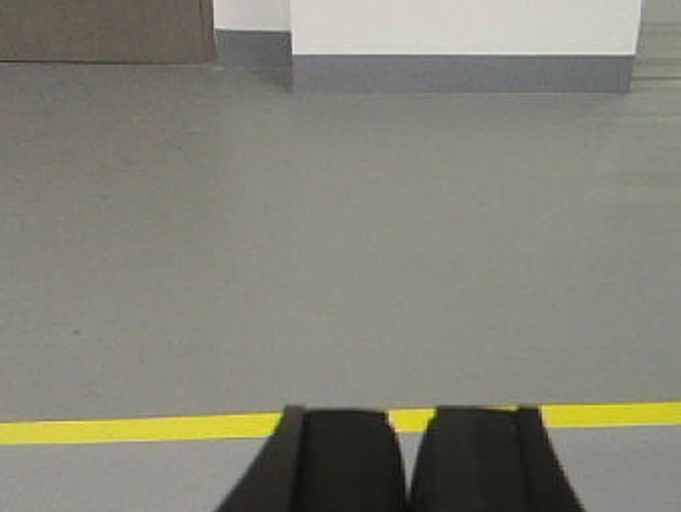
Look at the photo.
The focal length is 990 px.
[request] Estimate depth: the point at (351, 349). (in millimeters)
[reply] 1689 millimeters
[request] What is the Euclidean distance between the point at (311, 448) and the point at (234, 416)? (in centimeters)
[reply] 146.2 centimeters
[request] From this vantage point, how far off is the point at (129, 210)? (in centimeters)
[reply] 215.9 centimeters
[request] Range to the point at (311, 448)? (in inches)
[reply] 4.3 inches
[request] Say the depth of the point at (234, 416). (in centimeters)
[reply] 154.5 centimeters
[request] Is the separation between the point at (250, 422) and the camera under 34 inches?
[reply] no
